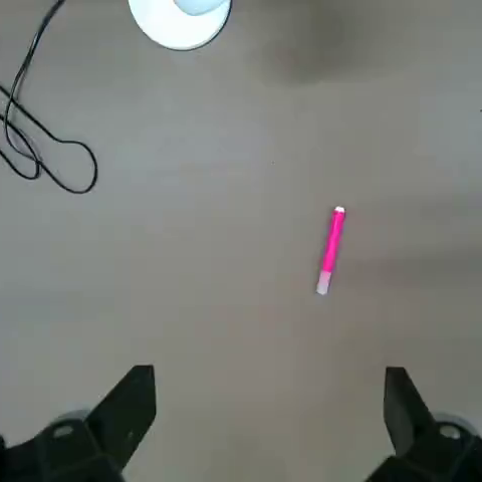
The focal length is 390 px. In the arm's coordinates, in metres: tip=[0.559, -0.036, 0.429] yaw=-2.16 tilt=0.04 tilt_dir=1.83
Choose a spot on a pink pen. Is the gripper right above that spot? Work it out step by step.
Pink pen: at (338, 213)
Spot straight below the gripper: (299, 235)
Gap right in the picture: about 0.057 m
Gap up in the picture: about 0.034 m
Picture right, in the arm's axes = (cos(yaw), sin(yaw)) = (cos(-2.16), sin(-2.16)) = (-0.556, -0.831)
Picture up, in the arm's axes = (-sin(yaw), cos(yaw)) = (0.831, -0.556)
Move = gap right * picture right + gap up * picture up = 0.057 * (-0.556, -0.831) + 0.034 * (0.831, -0.556) = (-0.003, -0.066) m
Goal = tip + move = (0.559, -0.036) + (-0.003, -0.066) = (0.556, -0.102) m
Distance to move = sqrt((-0.003)^2 + (-0.066)^2) = 0.066 m
Lined up (within 0.02 m)? 0.066 >= 0.02, so no
